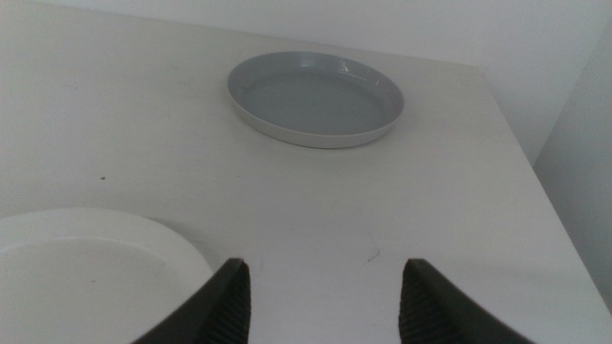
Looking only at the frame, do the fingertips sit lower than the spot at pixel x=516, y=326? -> No.
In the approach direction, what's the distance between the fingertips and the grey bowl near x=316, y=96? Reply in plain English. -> Measured along the approach axis, the fingertips are short of the grey bowl near x=316, y=96 by 38.7 centimeters.
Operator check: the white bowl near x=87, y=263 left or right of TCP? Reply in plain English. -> To bring the tool in line with the white bowl near x=87, y=263, nudge it left.
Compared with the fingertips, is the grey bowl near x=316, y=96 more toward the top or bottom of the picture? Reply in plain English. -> The grey bowl near x=316, y=96 is closer to the top edge than the fingertips.
